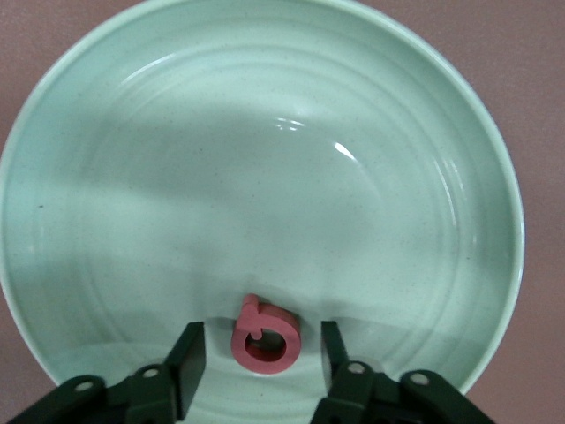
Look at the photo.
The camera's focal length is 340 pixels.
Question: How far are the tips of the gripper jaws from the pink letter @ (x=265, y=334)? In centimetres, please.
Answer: about 0.9 centimetres

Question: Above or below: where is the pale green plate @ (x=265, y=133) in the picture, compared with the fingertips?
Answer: above

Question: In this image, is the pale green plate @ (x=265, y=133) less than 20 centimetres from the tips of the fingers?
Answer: yes

